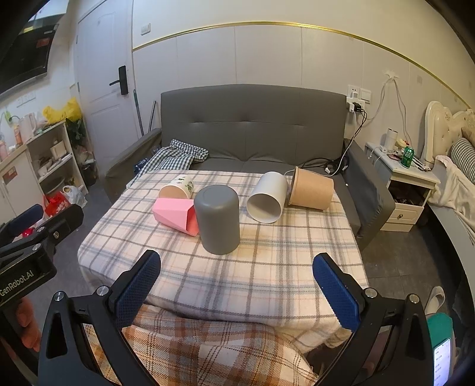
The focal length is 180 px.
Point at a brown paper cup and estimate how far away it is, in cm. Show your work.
Pixel: (312, 191)
Endpoints: (308, 208), (316, 173)
Size in the image = sqrt((316 - 308)^2 + (208 - 173)^2) = 36 px
Real size: about 7.4 cm
Depth = focal length * real size / size in the image = 180 * 7.4 / 36 = 37.0 cm
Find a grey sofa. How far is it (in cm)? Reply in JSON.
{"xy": [252, 133], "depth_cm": 98.7}
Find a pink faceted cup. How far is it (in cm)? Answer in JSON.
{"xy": [175, 214], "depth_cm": 31.0}
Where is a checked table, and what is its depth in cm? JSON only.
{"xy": [267, 267], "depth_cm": 27.6}
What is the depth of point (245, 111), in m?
0.940
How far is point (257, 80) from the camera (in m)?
0.912
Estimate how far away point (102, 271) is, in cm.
25.3
